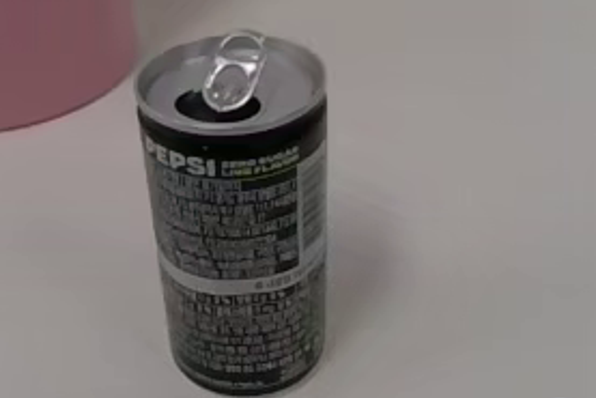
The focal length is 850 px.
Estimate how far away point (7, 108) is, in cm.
40.0
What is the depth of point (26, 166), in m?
0.381
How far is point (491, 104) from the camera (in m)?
0.398
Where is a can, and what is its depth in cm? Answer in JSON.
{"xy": [235, 224], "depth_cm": 22.5}
